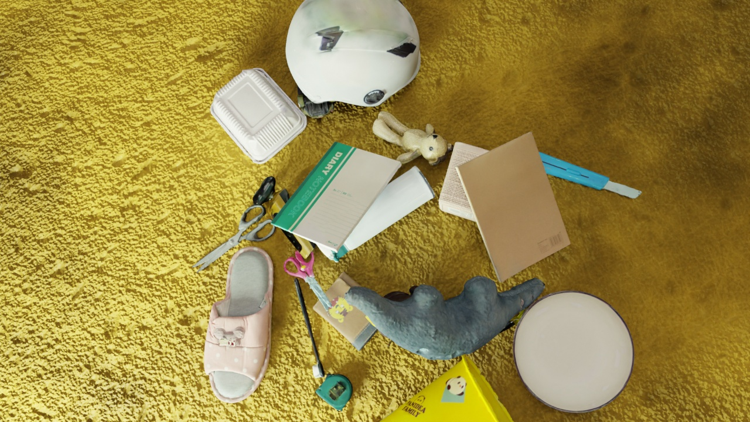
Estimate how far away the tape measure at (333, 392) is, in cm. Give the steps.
Opposite edges: (323, 381), (349, 399)
Physical span across the line of sight ≈ 5.5 cm
Span in pixels = √((349 - 323)² + (399 - 381)²) = 32 px
Focal length ≈ 540 px
Distance from the camera = focal length × physical span / span in pixels = 540 × 5.5 / 32 = 92.8 cm
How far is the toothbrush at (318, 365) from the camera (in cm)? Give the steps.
Opposite edges: (295, 278), (320, 378)
Physical span across the line of sight ≈ 18.4 cm
Span in pixels = √((320 - 295)² + (378 - 278)²) = 103 px
Distance from the camera = focal length × physical span / span in pixels = 540 × 18.4 / 103 = 96.5 cm
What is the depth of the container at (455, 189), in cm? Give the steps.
Opposite edges: (468, 144), (455, 215)
Physical span across the line of sight ≈ 12.7 cm
Span in pixels = √((468 - 455)² + (215 - 144)²) = 72 px
Distance from the camera = focal length × physical span / span in pixels = 540 × 12.7 / 72 = 95.2 cm
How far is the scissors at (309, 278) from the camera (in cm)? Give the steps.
Opposite edges: (284, 261), (331, 306)
Physical span across the line of sight ≈ 11.6 cm
Span in pixels = √((331 - 284)² + (306 - 261)²) = 65 px
Distance from the camera = focal length × physical span / span in pixels = 540 × 11.6 / 65 = 96.4 cm
